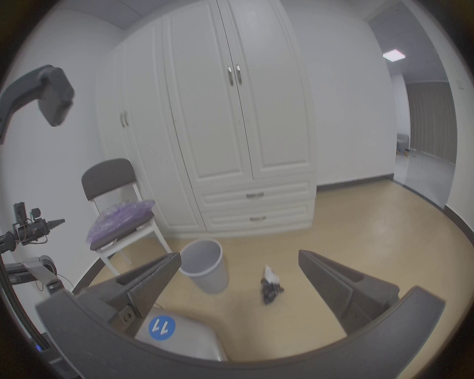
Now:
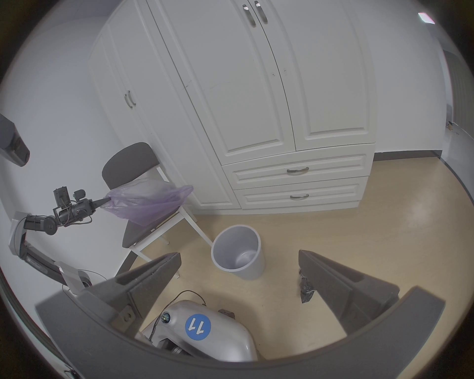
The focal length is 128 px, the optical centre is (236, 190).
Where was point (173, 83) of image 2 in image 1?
[164, 114]
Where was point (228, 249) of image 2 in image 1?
[193, 264]
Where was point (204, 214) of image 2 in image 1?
[170, 237]
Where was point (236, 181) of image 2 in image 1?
[204, 204]
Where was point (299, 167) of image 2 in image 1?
[256, 192]
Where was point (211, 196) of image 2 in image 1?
[180, 217]
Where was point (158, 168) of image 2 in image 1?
[134, 185]
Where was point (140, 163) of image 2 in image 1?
[119, 176]
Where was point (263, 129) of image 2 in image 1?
[228, 161]
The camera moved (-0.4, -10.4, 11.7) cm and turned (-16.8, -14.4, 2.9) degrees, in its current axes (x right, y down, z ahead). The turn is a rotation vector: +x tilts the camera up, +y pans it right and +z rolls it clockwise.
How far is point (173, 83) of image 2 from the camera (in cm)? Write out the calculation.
Same point in image 1: (164, 114)
Lens distortion: too large to triangulate
Estimated depth ≈ 45.3 cm
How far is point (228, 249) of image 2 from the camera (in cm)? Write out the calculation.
Same point in image 1: (193, 264)
Lens distortion: too large to triangulate
Estimated depth ≈ 65.2 cm
